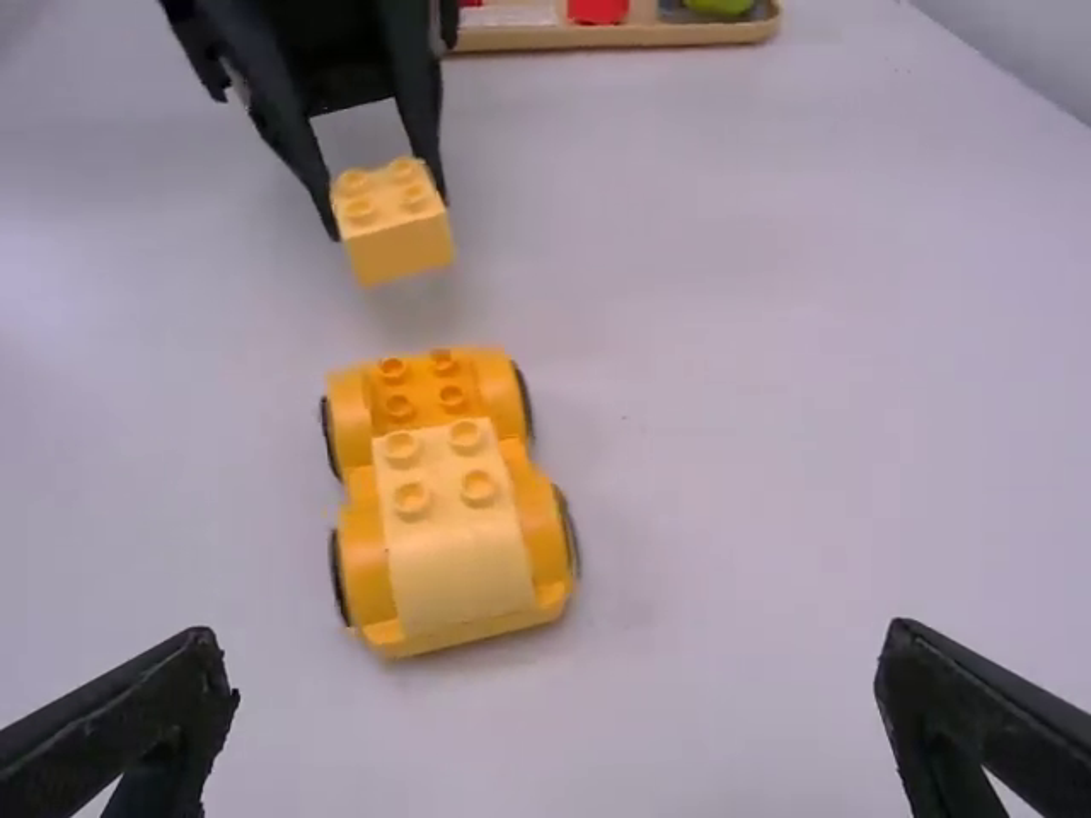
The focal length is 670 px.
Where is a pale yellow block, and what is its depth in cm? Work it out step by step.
Location: (456, 549)
Opposite edges: (431, 428), (469, 620)
Size in the image = sqrt((469 - 431)**2 + (620 - 428)**2) = 196 px
Real size ~ 4.9 cm
Distance = focal length * real size / size in the image = 670 * 4.9 / 196 = 16.8 cm
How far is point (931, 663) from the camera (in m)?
0.081
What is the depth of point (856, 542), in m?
0.201
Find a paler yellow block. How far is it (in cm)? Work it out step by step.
Location: (387, 208)
Opposite edges: (339, 233), (443, 205)
Size in the image = sqrt((443 - 339)**2 + (233 - 205)**2) = 108 px
Real size ~ 3.2 cm
Distance = focal length * real size / size in the image = 670 * 3.2 / 108 = 19.9 cm
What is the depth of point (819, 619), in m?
0.185
